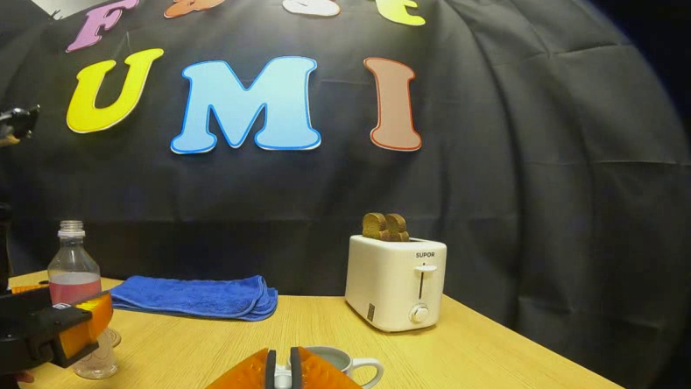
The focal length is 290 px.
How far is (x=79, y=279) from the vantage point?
0.16 metres

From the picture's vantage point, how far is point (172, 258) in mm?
540

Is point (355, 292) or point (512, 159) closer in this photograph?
point (355, 292)

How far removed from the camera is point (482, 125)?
2.384ft

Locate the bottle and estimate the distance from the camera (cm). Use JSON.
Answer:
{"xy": [74, 293], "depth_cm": 15.0}

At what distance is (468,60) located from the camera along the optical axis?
30.27 inches

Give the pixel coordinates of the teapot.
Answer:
(353,363)

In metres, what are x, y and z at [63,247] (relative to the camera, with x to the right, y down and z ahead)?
(-0.266, 0.048, 0.161)

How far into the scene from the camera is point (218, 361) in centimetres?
26.7

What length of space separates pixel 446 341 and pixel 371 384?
0.22 metres

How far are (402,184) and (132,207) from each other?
2.161 ft

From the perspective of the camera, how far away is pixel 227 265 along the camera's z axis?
57.1 centimetres

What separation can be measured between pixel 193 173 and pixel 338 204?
341 millimetres

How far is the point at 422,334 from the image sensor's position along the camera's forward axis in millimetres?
406

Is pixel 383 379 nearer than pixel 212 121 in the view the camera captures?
Yes

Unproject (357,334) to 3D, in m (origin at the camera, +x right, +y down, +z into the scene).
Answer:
(0.031, 0.254, 0.406)

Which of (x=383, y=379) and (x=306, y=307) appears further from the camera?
(x=306, y=307)

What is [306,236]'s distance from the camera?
613 mm

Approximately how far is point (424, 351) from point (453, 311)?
0.21 meters
